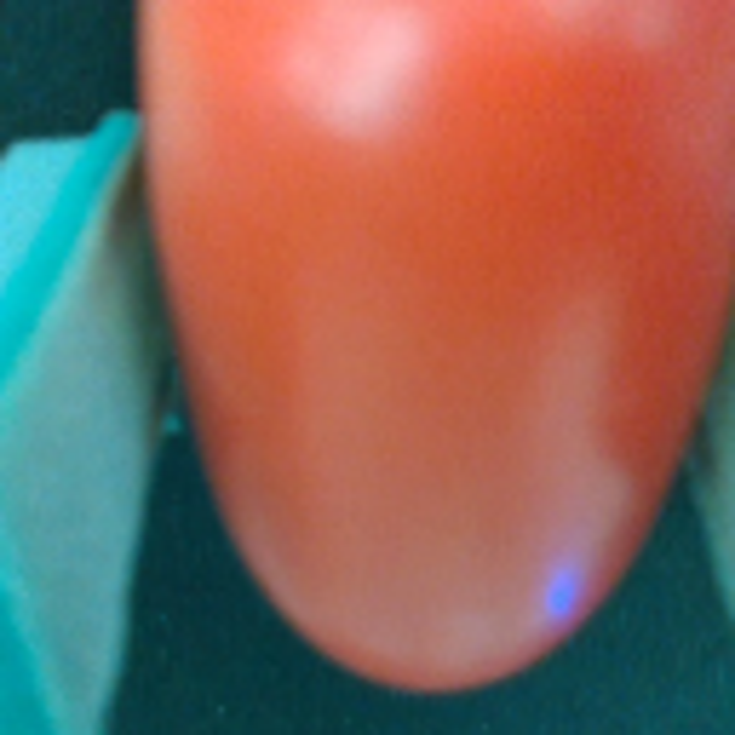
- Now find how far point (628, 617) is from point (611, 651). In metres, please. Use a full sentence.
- The direct distance between point (611, 651) and point (628, 617) works out to 0.006 m.
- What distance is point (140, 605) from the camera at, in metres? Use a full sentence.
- Point (140, 605) lies at roughly 0.104 m from the camera.
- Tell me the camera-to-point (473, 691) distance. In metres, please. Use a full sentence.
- Measured from the camera, point (473, 691) is 0.107 m away.
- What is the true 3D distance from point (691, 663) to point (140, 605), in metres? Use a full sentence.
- From point (691, 663) to point (140, 605) it is 0.082 m.
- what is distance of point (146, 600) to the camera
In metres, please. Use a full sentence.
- The distance between the lens and point (146, 600) is 0.103 m.
